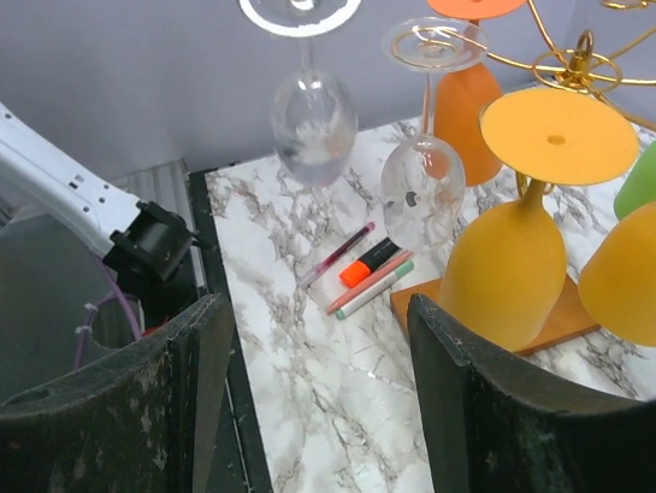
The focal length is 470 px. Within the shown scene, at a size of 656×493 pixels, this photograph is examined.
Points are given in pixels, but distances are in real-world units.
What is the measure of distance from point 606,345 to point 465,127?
0.307 m

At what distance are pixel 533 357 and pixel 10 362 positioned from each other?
2.038 ft

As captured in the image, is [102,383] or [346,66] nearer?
[102,383]

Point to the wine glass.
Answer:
(311,133)

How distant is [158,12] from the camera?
0.632 m

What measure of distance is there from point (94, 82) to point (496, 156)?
2.093ft

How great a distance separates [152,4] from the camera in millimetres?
623

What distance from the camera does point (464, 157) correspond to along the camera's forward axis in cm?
43.0

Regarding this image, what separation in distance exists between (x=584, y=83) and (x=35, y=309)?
26.47 inches

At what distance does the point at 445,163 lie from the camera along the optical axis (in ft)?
1.185

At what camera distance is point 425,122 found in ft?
1.127

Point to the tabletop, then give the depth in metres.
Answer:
(308, 395), 0.518 metres

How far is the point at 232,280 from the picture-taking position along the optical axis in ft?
2.075

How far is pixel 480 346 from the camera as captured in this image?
0.096 m

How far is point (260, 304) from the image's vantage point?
603 millimetres

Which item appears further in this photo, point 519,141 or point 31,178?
point 31,178

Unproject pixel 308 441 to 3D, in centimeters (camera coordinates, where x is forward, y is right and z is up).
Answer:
(48.6, -2.0, -20.0)

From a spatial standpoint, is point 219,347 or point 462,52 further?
point 462,52

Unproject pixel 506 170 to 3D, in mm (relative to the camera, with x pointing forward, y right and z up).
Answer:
(718, 274, 117)
